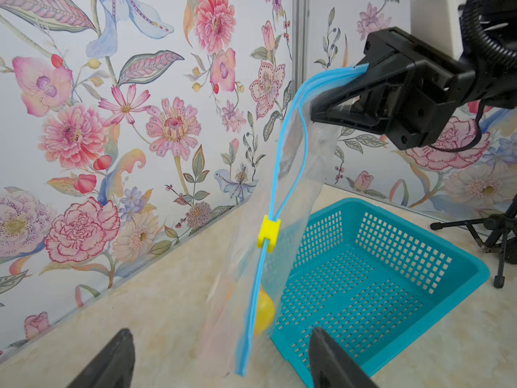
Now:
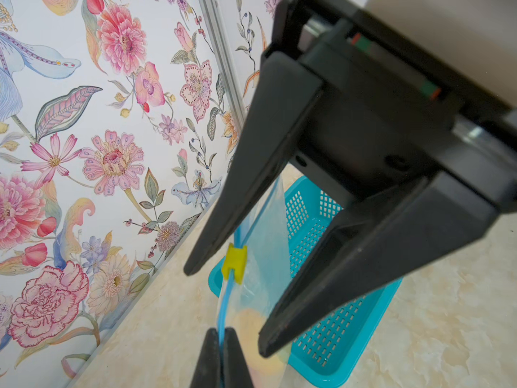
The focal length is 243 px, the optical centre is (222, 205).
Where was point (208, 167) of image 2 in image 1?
[254, 165]
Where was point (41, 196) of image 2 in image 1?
[106, 134]
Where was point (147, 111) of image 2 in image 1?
[215, 93]
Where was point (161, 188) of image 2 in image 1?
[206, 168]
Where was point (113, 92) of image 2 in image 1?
[192, 65]
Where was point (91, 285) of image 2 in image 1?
[120, 230]
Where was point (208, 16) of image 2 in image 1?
[296, 23]
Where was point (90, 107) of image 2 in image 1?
[169, 71]
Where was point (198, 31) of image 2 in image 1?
[283, 35]
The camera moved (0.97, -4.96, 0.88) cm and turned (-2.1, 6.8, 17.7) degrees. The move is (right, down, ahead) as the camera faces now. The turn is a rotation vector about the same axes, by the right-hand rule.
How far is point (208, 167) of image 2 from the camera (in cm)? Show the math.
Match in image 1: (254, 165)
Lens distortion: small
Without the rotation = (254, 165) rotated by (2.1, -6.8, -17.7) degrees = (211, 153)
Parallax in y = 153 − 167 = -14 px
Pixels from centre = 153 − 205 = -52 px
Depth = (focal length × move down − pixels from centre × move ahead) / parallax = (243 × (-4.96) − (-52) × 0.88) / (-14) = (-1205.28 − (-45.76)) / (-14) = -1159.52 / (-14) = 82.8 cm
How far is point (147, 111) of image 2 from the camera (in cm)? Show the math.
Match in image 1: (215, 93)
Lens distortion: small, but non-square pixels can throw off triangulation
Estimated depth ≈ 61.0 cm
